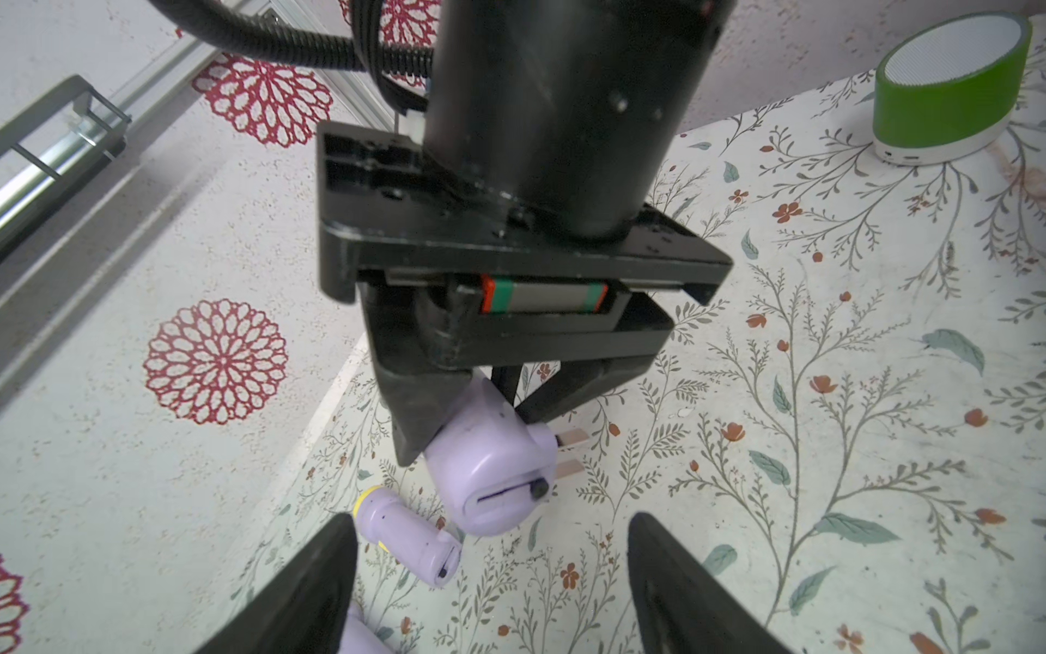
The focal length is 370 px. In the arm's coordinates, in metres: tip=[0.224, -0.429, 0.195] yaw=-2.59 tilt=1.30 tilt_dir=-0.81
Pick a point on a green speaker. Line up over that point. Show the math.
Green speaker: pixel (931, 89)
Going straight down, the gripper lands at: (696, 618)
Gap right in the picture ≈ 0.232 m
Gap up in the picture ≈ 0.218 m
Picture right, in the arm's axes = (cos(yaw), sin(yaw)) = (cos(-2.59), sin(-2.59)) = (-0.852, -0.524)
Picture up, in the arm's axes = (-sin(yaw), cos(yaw)) = (0.524, -0.852)
Move = gap right × picture right + gap up × picture up = 0.232 × (-0.852, -0.524) + 0.218 × (0.524, -0.852) = (-0.083, -0.307) m
New position = tip + move = (0.224, -0.429) + (-0.083, -0.307) = (0.141, -0.736) m
Length of the move = √((-0.083)² + (-0.307)²) = 0.318 m
Lined up already (within 0.02 m)? 0.318 ≥ 0.02, so no
